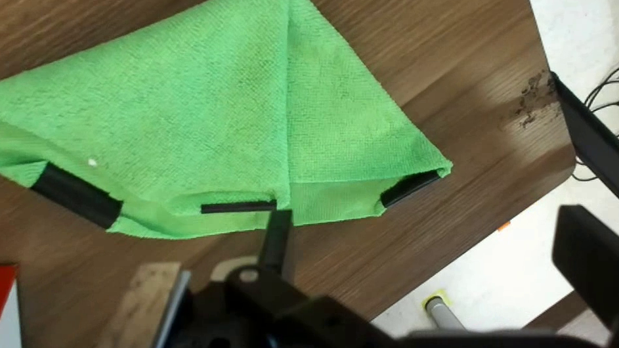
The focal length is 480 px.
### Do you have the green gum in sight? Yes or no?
No

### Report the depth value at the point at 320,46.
The camera is 29.4 centimetres from the point at 320,46.

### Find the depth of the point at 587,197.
The point at 587,197 sits about 141.1 centimetres away.

